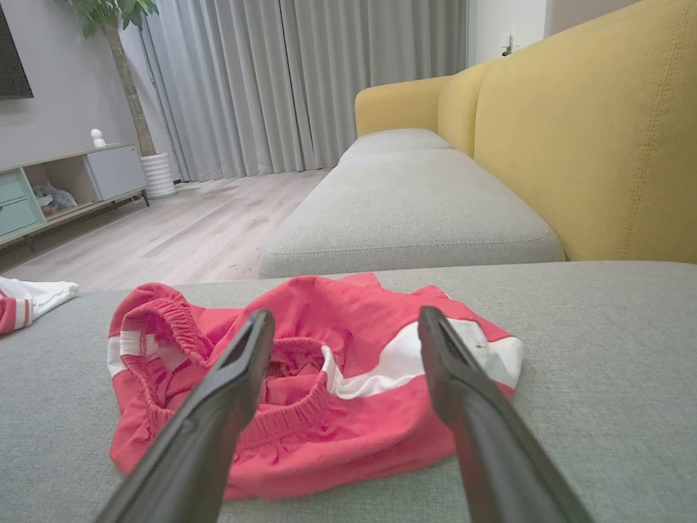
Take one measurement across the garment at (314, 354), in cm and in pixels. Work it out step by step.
True size ~ 13.2 cm
Edges: (311, 277), (320, 490)
Size in the image = sqrt((320 - 311)**2 + (490 - 277)**2) = 213 px
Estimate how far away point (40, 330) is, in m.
0.396
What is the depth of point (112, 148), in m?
2.497
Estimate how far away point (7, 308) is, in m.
0.394
